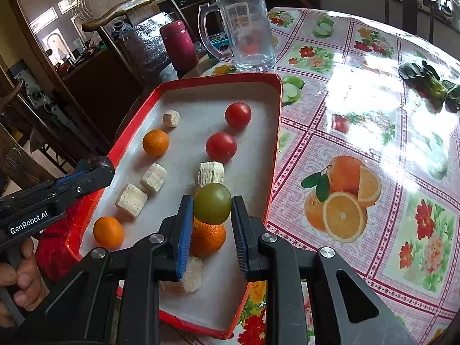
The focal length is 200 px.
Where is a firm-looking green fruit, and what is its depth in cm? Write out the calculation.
Location: (213, 199)
Edge pixels: (212, 182), (212, 224)
Size in pixels = 224 − 182 = 42 px
True size ≈ 2.7 cm
Depth = focal length × true size / size in pixels = 200 × 2.7 / 42 = 12.9 cm
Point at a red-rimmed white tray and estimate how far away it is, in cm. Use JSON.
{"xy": [209, 311], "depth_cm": 12.0}
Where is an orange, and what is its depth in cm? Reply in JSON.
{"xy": [107, 231], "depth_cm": 16.3}
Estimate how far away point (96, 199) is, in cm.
21.6
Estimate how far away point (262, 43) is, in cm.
28.6
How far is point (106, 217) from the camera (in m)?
0.17
